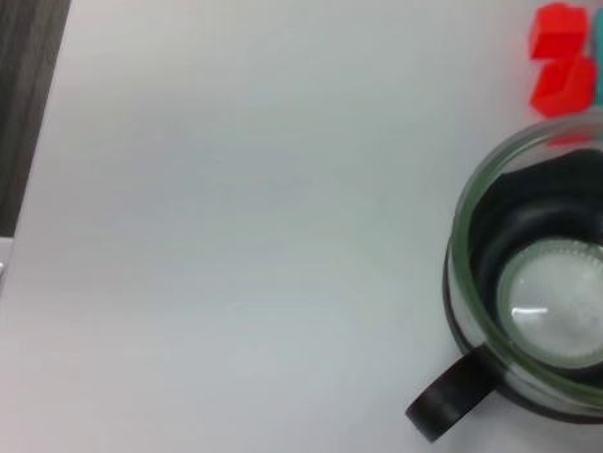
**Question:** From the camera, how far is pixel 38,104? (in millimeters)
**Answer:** The distance from the camera to pixel 38,104 is 1126 mm.

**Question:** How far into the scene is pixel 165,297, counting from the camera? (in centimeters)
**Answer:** From where the picture was taken, pixel 165,297 is about 24.4 cm away.

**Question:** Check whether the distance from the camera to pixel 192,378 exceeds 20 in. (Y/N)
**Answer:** N.

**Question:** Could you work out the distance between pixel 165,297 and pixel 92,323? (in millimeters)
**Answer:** The segment joining pixel 165,297 and pixel 92,323 has a length of 23 mm.

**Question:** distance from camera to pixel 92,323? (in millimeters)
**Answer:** Looking through the camera, pixel 92,323 is about 243 mm away.

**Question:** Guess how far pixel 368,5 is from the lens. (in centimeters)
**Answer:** Looking through the camera, pixel 368,5 is about 27.5 cm away.

